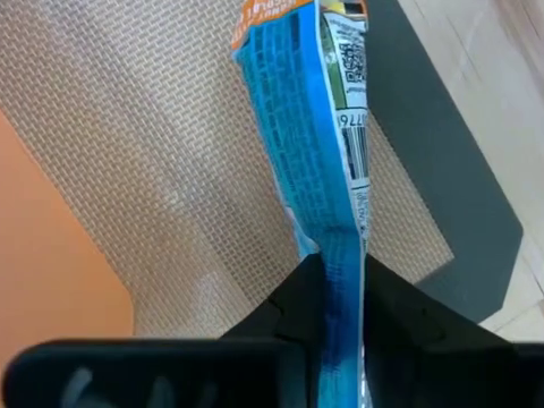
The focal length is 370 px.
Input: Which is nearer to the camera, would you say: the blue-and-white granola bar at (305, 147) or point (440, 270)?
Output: The closer one is the blue-and-white granola bar at (305, 147).
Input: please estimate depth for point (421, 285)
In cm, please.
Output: Maybe 12.6 centimeters.
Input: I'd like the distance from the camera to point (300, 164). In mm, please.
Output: 98 millimeters or so.
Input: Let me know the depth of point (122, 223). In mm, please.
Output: 124 millimeters, roughly.
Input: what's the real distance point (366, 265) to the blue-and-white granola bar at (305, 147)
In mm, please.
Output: I get 34 millimeters.
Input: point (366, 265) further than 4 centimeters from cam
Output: Yes.
